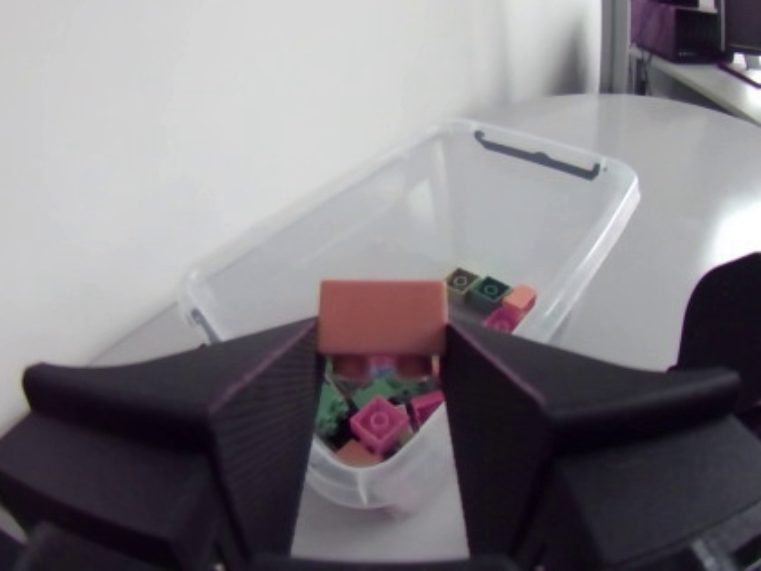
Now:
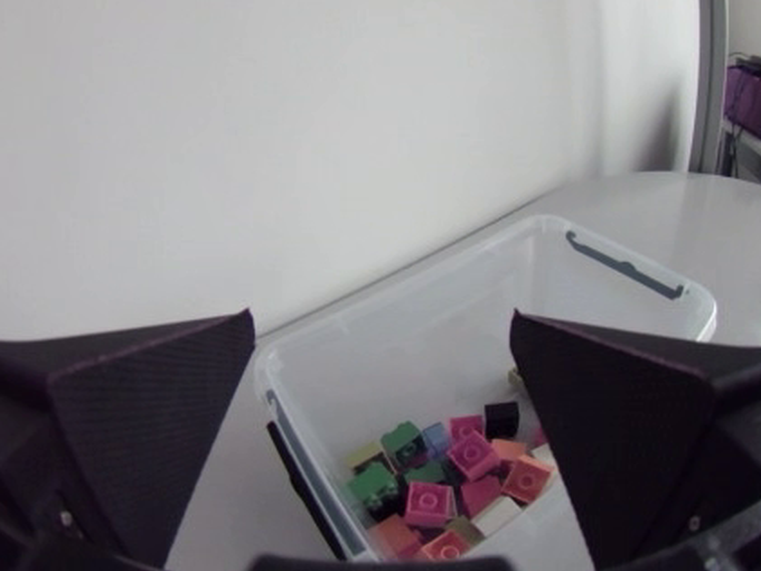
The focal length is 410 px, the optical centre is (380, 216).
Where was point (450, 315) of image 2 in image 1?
[368, 222]
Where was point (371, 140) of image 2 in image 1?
[274, 79]
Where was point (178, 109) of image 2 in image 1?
[82, 68]
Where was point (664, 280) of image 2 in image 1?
[579, 163]
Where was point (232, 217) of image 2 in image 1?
[144, 172]
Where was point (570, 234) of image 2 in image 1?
[478, 133]
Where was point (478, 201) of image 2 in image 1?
[388, 133]
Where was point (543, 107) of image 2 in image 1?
[444, 38]
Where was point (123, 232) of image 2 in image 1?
[41, 202]
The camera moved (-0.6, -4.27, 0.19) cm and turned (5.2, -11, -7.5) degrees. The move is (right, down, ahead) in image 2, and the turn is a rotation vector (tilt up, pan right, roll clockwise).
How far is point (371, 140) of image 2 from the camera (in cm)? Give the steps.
Same point in image 1: (274, 79)
Lens distortion: too large to triangulate
Depth: about 53.2 cm
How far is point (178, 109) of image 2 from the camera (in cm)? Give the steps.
Same point in image 1: (82, 68)
Lens distortion: too large to triangulate
Depth: about 38.9 cm
